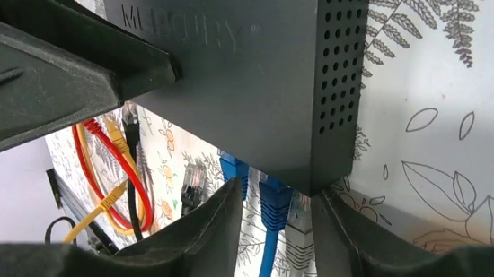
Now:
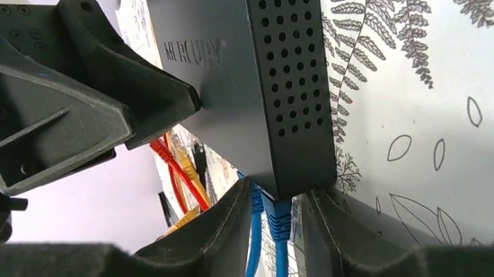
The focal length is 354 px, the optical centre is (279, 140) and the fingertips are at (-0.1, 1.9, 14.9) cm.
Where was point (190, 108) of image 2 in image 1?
[169, 78]
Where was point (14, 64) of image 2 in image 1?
out of view
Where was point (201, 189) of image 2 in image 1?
[133, 164]
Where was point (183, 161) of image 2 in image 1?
[113, 133]
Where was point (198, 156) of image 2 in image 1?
[131, 127]
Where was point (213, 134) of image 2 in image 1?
[185, 109]
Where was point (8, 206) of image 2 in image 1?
out of view
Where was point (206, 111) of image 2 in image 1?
[184, 82]
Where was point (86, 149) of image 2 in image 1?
[49, 121]
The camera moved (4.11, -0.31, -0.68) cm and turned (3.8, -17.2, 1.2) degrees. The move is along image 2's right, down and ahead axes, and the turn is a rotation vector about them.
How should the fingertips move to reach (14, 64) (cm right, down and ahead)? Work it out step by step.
Match in image 1: out of view, so can't triangulate
Depth by eye ≈ 15.7 cm
Right of the camera ≈ -11.9 cm
Down from the camera ≈ -3.4 cm
From the fingertips = (right, down, depth) − fingertips = (-11.9, -3.4, 15.7) − (-0.1, 1.9, 14.9) = (-11.8, -5.3, 0.8) cm
Between the fingers? no
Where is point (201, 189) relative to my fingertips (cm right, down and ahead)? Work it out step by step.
Match in image 1: (133, 164)
Lens distortion: small
Corrected for the turn = (133, 164) rotated by (-3.8, 17.2, -1.2) degrees = (247, 187)
Disparity in x = 247 − 201 = 46 px
Pixels from centre = 247 − 279 = -32 px
Depth = (focal length × move right − pixels from centre × move ahead) ÷ disparity = (354 × 4.11 − (-32) × (-0.68)) ÷ 46 = (1454.94 − 21.76) ÷ 46 = 1433.18 ÷ 46 = 31.2 cm
Right of the camera = (x − centre x) × depth ÷ focal length = (201 − 279) × 31.2 ÷ 354 = -6.9 cm
Down from the camera = (y − centre y) × depth ÷ focal length = (189 − 140) × 31.2 ÷ 354 = 4.3 cm
From the fingertips = (right, down, depth) − fingertips = (-6.9, 4.3, 31.2) − (-0.1, 1.9, 14.9) = (-6.8, 2.4, 16.3) cm
Between the fingers? no
